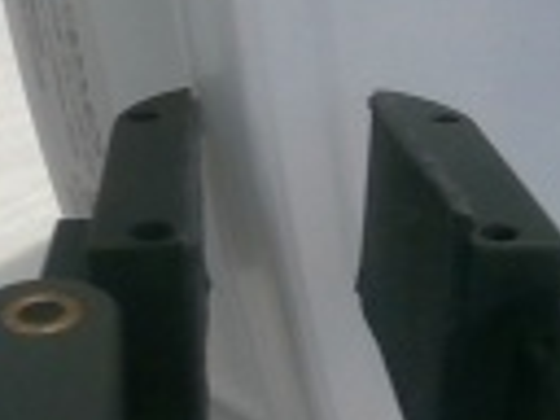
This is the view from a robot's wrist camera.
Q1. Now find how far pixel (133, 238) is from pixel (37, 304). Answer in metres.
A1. Roughly 0.011 m in a straight line.

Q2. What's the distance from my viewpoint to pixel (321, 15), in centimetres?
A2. Maybe 12.3 cm.

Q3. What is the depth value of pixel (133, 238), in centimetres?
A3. Around 8.1 cm.

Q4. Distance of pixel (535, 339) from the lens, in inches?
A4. Close to 3.2 in.

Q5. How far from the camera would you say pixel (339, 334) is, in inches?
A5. Depth: 5.2 in.

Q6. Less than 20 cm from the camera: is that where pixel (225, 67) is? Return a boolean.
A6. true

